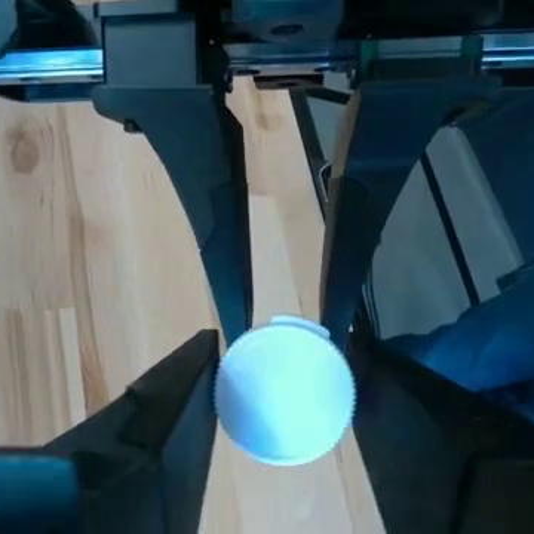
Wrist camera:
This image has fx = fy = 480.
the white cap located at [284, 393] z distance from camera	0.09 metres
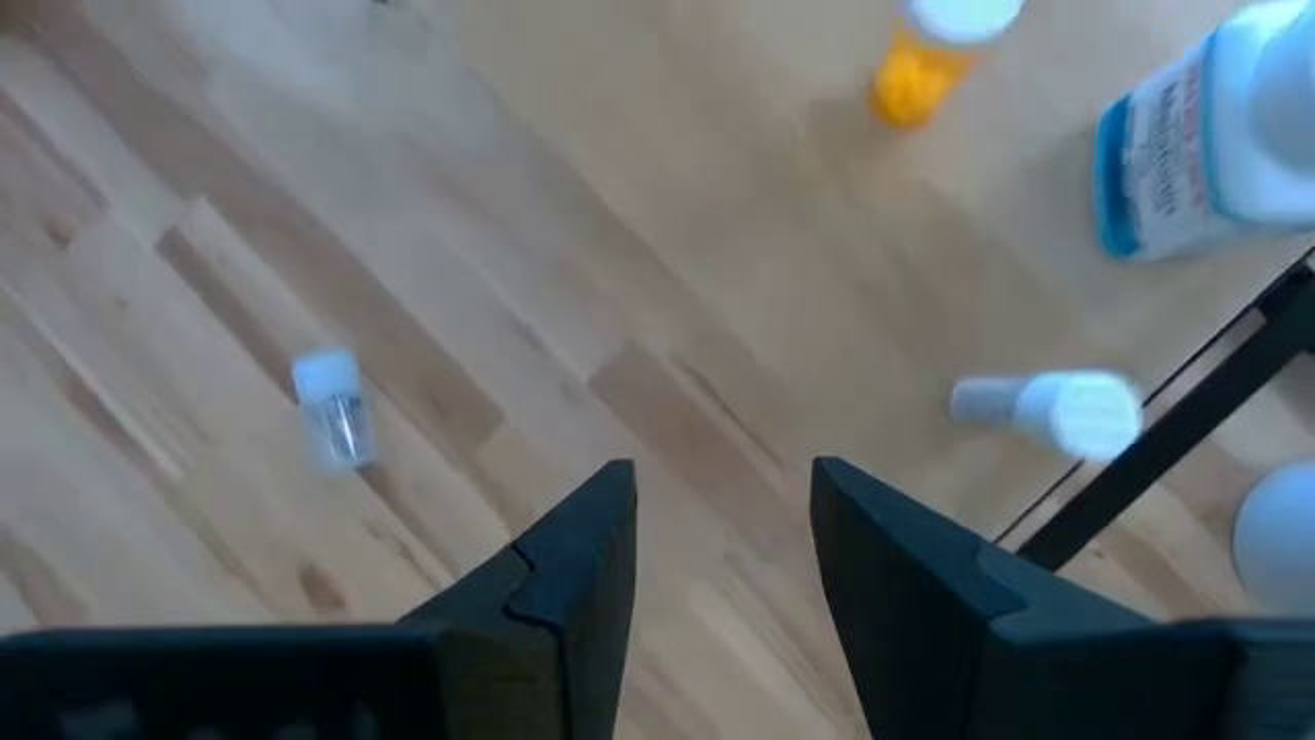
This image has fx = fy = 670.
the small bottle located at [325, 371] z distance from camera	0.36 metres
